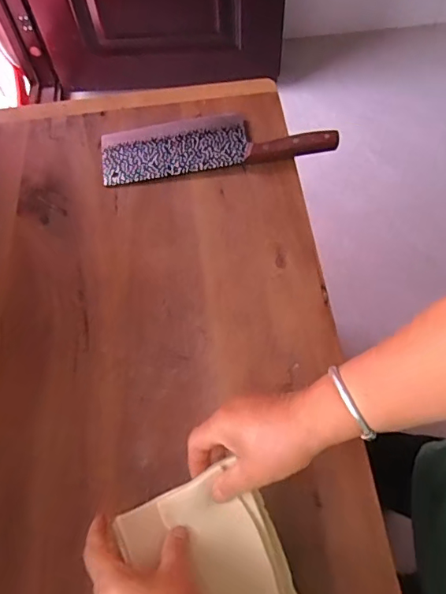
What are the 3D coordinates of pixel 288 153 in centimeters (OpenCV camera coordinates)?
(8.5, -18.8, 62.0)

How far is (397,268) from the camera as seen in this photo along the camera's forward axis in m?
1.41

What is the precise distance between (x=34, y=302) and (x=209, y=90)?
15.25 inches

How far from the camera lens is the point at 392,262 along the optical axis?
1.41m

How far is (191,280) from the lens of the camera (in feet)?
1.84

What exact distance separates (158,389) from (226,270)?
0.494ft

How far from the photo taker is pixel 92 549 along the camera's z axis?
0.39 m

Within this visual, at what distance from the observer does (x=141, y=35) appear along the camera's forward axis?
1460mm

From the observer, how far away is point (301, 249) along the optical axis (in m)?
0.57

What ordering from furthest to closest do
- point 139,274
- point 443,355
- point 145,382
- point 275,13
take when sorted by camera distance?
1. point 275,13
2. point 139,274
3. point 145,382
4. point 443,355

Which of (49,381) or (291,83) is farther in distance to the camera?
(291,83)

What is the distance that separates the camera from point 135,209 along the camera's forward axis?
0.61 meters

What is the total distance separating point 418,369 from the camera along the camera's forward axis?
13.28 inches

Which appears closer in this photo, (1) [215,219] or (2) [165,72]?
(1) [215,219]

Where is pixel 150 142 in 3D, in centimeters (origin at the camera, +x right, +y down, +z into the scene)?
(-9.8, -21.0, 64.5)

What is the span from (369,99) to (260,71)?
0.38 m

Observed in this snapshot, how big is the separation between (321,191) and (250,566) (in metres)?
1.14

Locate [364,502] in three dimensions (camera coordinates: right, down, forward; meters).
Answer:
(0.125, 0.177, 0.458)

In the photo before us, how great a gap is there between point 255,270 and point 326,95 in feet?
4.23

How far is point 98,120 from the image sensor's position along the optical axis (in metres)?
0.66

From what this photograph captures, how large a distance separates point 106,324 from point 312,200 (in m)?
0.98

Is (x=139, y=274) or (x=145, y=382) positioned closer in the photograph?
(x=145, y=382)

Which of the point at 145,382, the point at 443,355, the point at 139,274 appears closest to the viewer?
the point at 443,355
